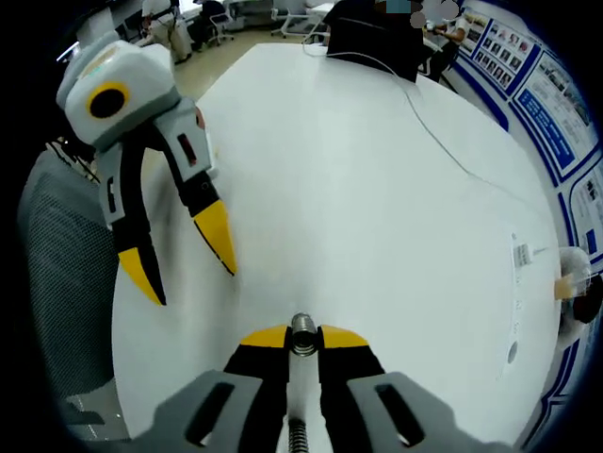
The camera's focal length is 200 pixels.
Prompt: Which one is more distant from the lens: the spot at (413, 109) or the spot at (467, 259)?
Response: the spot at (413, 109)

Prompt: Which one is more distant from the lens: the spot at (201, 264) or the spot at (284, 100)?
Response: the spot at (284, 100)

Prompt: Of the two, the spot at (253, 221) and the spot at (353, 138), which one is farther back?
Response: the spot at (353, 138)

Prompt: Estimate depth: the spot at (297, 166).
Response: 0.21 meters

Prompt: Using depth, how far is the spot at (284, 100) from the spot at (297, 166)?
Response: 0.13 meters

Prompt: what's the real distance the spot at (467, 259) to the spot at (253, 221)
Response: 0.26 meters

